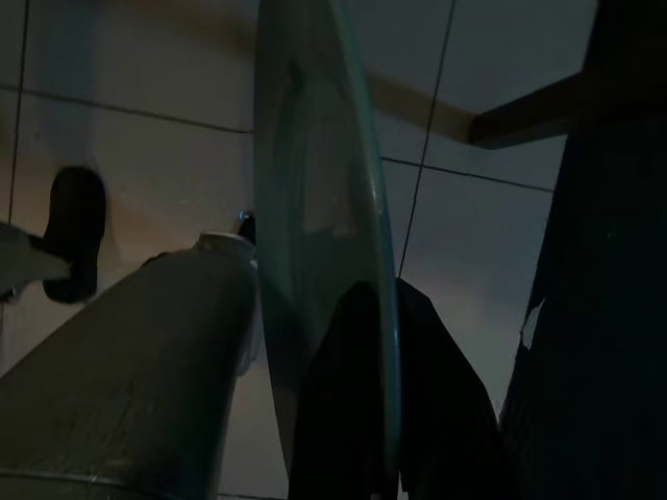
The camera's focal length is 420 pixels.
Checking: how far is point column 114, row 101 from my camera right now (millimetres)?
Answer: 612
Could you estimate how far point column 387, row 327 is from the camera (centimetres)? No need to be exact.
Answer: 7
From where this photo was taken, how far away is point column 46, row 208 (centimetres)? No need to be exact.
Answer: 62
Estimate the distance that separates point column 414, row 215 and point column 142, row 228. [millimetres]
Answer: 424
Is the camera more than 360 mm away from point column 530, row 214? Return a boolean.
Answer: True
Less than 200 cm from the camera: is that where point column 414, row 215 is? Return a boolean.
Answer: True
